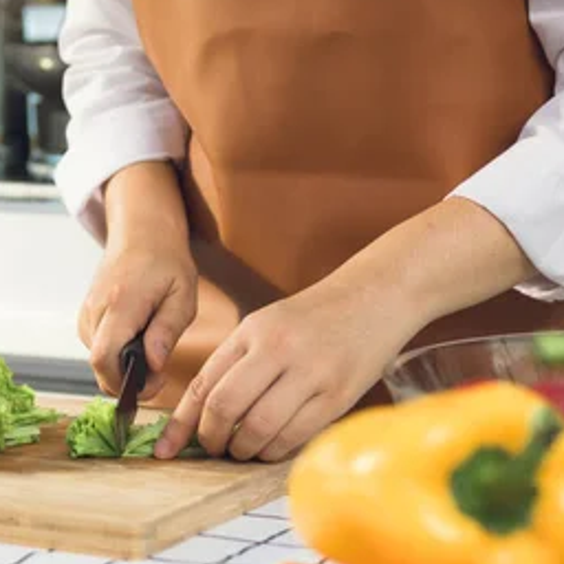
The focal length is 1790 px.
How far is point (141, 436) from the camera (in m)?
1.308
